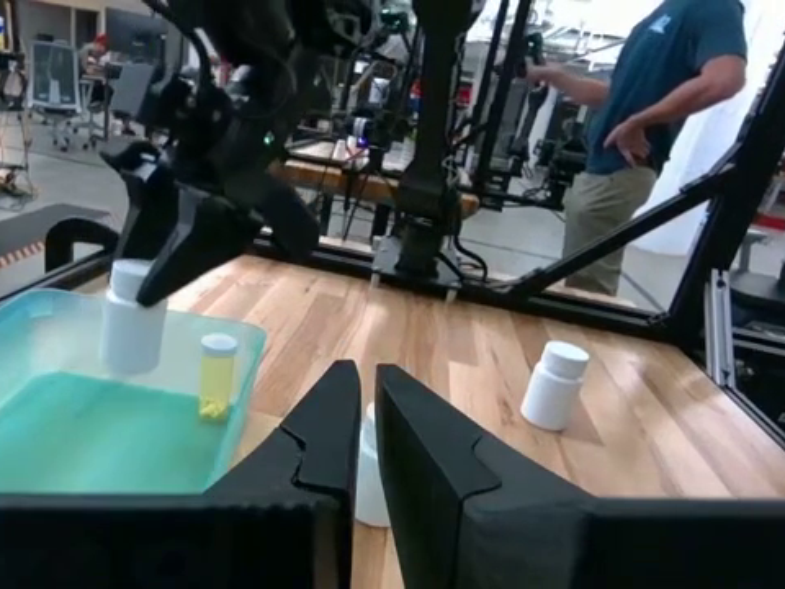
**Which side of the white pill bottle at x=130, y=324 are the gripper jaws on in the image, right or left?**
Right.

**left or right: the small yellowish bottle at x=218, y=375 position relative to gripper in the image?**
Left.

